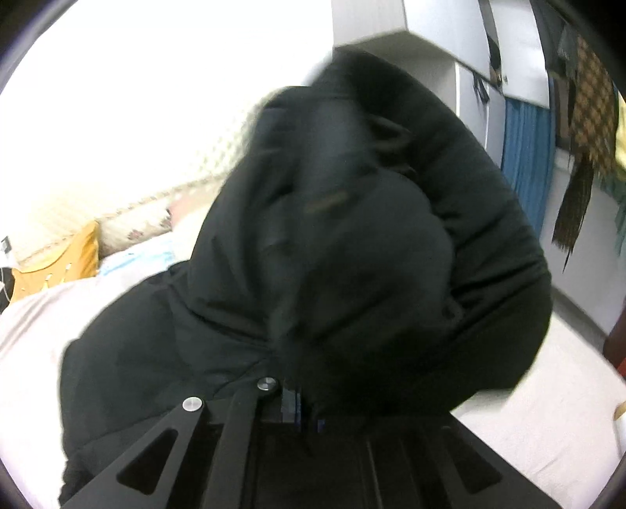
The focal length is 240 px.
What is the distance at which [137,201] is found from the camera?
0.735 m

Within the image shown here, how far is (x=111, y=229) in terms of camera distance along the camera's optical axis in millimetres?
718

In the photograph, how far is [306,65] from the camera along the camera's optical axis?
2.645 feet

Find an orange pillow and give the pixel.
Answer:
(58, 258)

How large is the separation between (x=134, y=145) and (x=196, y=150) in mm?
264

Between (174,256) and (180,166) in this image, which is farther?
(180,166)

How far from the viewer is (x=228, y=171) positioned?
33.51 inches

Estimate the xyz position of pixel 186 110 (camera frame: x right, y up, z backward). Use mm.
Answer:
(-467, 611, -664)

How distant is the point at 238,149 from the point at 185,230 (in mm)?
392

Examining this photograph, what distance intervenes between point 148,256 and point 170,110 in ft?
1.823

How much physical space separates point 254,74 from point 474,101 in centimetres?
99.2

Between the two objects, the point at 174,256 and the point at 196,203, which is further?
the point at 196,203

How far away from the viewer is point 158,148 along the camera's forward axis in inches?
27.05

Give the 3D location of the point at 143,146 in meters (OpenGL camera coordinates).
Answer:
(-0.629, 0.477, -0.655)

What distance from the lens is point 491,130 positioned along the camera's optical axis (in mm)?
862

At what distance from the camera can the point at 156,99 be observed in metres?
0.617

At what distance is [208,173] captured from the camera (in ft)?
2.694

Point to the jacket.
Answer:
(352, 243)
